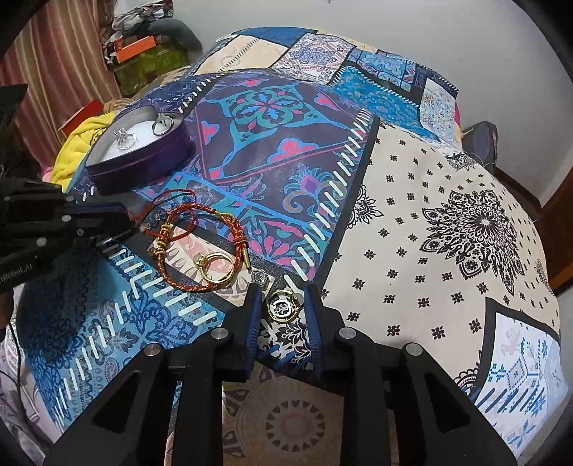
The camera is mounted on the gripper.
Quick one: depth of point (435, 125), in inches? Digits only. 15.4
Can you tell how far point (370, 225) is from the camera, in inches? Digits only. 5.7
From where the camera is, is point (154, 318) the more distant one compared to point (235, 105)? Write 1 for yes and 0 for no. 0
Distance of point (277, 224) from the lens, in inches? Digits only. 5.8
